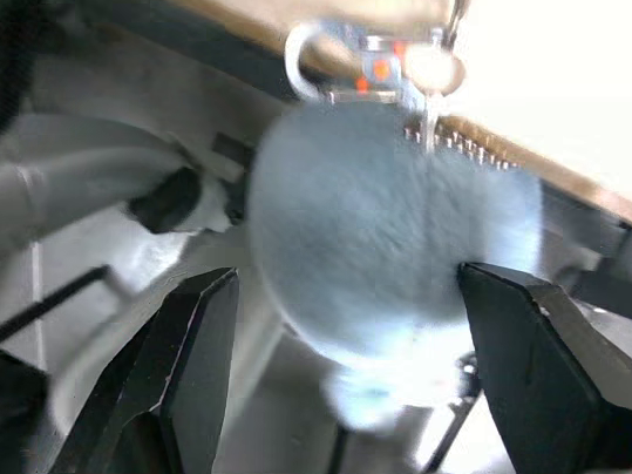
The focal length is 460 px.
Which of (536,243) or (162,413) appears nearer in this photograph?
(162,413)

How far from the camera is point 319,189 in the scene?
10.3 cm

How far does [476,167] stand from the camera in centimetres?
10.4

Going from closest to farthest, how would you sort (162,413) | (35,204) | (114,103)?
(162,413) < (35,204) < (114,103)

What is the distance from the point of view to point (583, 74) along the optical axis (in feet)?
0.299

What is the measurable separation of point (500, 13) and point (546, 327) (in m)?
0.060

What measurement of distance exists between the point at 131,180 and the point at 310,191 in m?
0.392

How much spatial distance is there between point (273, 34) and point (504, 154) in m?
0.057

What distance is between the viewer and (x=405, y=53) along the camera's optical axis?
0.095 metres

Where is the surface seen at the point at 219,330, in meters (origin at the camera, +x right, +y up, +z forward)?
(-0.019, -0.019, 0.092)

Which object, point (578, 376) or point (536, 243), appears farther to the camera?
point (536, 243)

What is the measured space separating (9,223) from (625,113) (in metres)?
0.378

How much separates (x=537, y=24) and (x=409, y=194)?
4.1 cm

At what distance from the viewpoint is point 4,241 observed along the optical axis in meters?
0.338

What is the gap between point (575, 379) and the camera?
6.7 cm

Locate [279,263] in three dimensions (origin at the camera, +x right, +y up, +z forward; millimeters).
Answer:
(-8, -6, 106)

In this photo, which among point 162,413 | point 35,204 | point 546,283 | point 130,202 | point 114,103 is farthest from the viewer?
point 114,103

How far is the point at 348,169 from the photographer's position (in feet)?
0.333

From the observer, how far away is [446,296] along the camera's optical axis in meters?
0.105

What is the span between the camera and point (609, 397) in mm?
63

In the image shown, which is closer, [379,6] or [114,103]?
[379,6]

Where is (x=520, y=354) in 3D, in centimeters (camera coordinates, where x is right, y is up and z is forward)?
(3.5, -2.0, 8.1)
